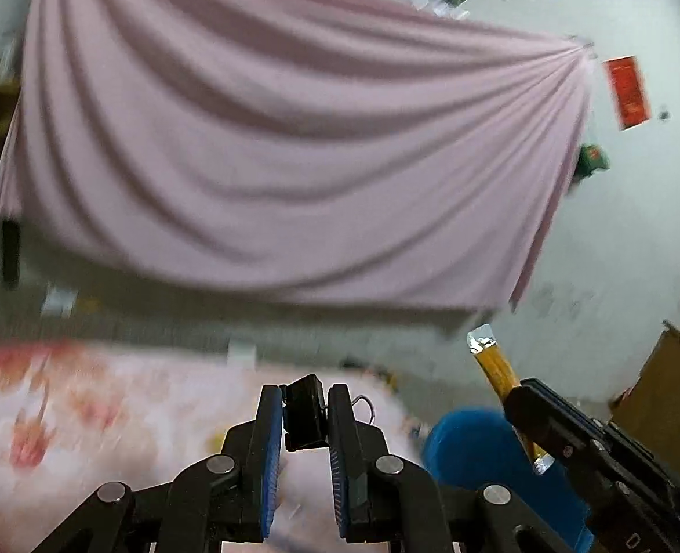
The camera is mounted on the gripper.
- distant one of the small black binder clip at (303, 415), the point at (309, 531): the point at (309, 531)
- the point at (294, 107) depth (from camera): 86.9 cm
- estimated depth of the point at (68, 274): 94.7 cm
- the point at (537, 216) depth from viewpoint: 110.1 cm
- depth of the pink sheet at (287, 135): 91.0 cm
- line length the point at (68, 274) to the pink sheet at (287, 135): 85.3 cm
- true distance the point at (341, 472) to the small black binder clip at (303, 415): 4.0 cm
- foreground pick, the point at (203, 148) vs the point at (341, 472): the point at (341, 472)
